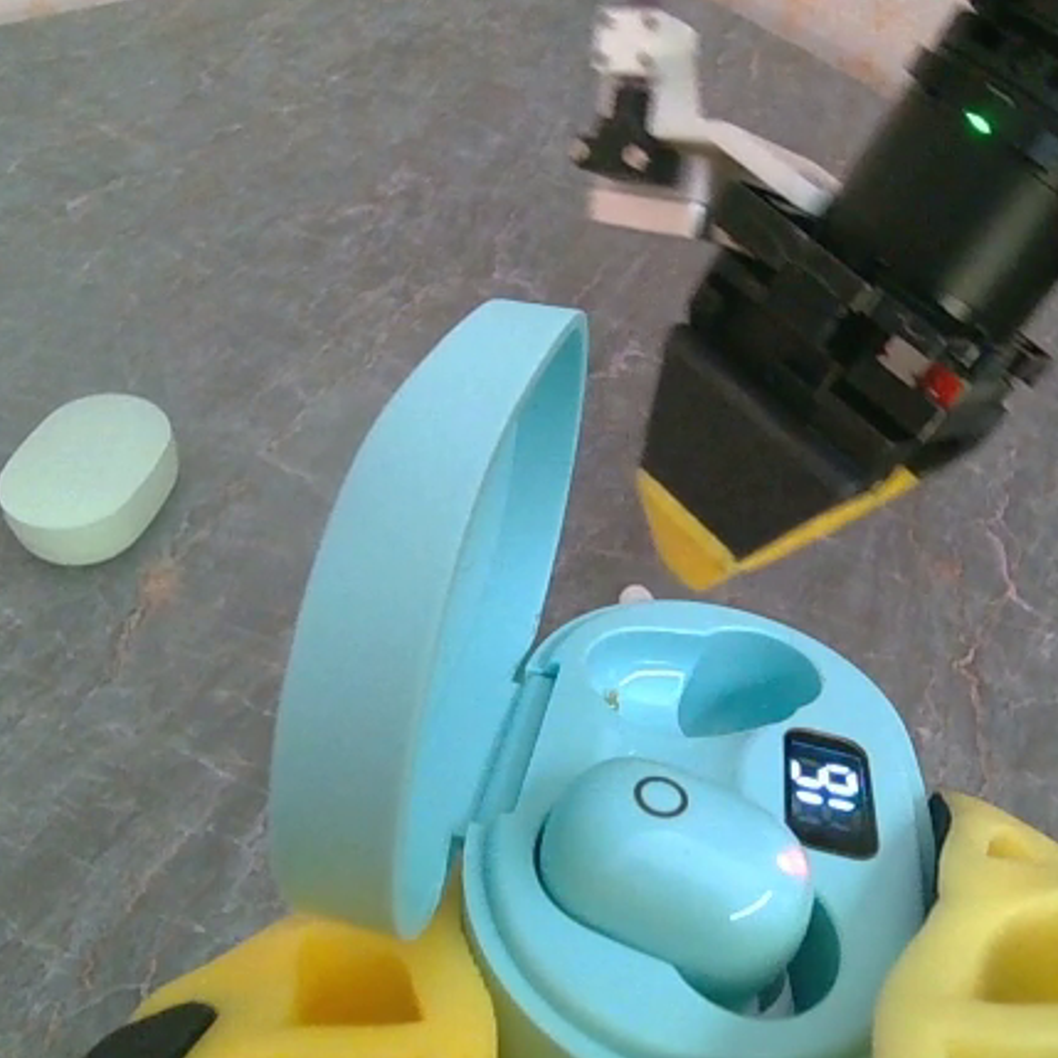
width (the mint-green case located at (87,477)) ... 5.9 centimetres
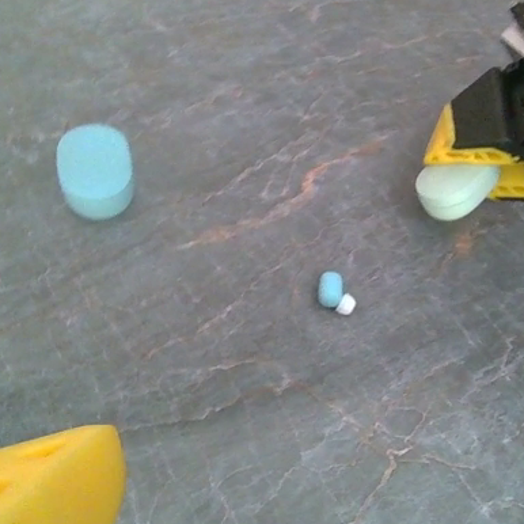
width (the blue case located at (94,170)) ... 4.0 centimetres
